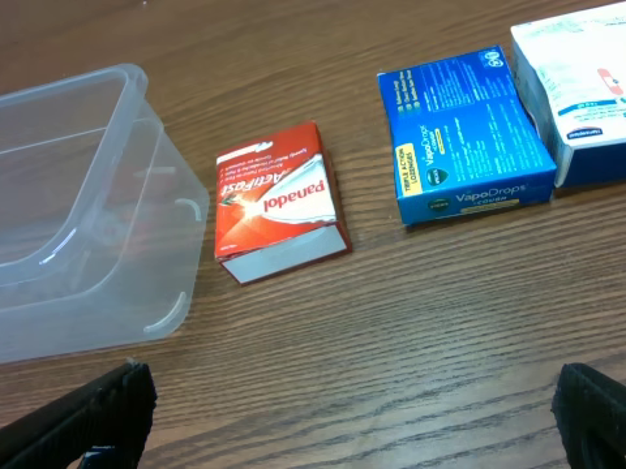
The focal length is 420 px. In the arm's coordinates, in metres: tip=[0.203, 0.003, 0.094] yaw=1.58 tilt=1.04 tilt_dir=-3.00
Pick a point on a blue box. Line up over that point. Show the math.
Blue box: at (475, 167)
Where the gripper would land: (404, 449)
Offset right in the picture ≈ 0.049 m
Offset up in the picture ≈ 0.126 m
Picture right, in the arm's axes = (cos(yaw), sin(yaw)) = (cos(1.58), sin(1.58)) = (-0.009, 1.000)
Picture up, in the arm's axes = (-sin(yaw), cos(yaw)) = (-1.000, -0.009)
Move = offset right · picture right + offset up · picture up = 0.049 · (-0.009, 1.000) + 0.126 · (-1.000, -0.009) = (-0.126, 0.048) m
Target = tip + move = (0.203, 0.003) + (-0.126, 0.048) = (0.077, 0.051) m
Length of the move = √((-0.126)² + 0.048²) = 0.135 m
Lined up before moving (within 0.02 m)? 0.135 ≥ 0.02, so no
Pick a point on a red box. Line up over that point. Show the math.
Red box: at (281, 229)
Where the gripper would land: (404, 449)
Offset right in the picture ≈ -0.056 m
Offset up in the picture ≈ 0.105 m
Picture right, in the arm's axes = (cos(yaw), sin(yaw)) = (cos(1.58), sin(1.58)) = (-0.009, 1.000)
Picture up, in the arm's axes = (-sin(yaw), cos(yaw)) = (-1.000, -0.009)
Move = offset right · picture right + offset up · picture up = -0.056 · (-0.009, 1.000) + 0.105 · (-1.000, -0.009) = (-0.104, -0.057) m
Target = tip + move = (0.203, 0.003) + (-0.104, -0.057) = (0.099, -0.054) m
Length of the move = √((-0.104)² + (-0.057)²) = 0.119 m
Lined up before moving (within 0.02 m)? 0.119 ≥ 0.02, so no
